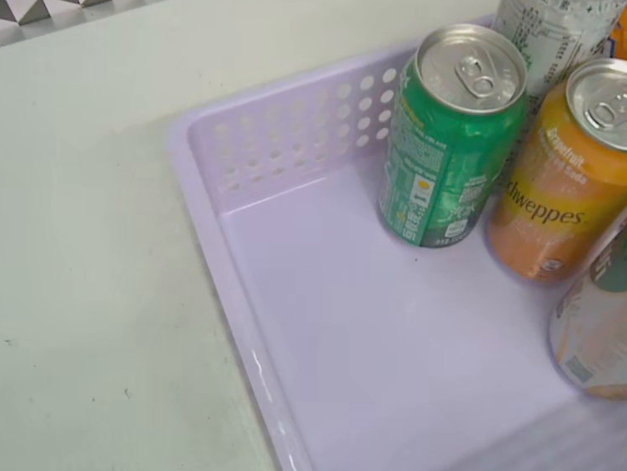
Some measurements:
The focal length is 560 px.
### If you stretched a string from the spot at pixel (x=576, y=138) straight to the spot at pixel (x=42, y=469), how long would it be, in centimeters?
31.0 cm

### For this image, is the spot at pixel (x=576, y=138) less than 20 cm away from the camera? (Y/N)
N

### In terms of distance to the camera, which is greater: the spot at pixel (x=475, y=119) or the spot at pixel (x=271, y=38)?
the spot at pixel (x=271, y=38)

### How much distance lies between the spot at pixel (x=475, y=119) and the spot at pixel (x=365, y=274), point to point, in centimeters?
12.0 cm

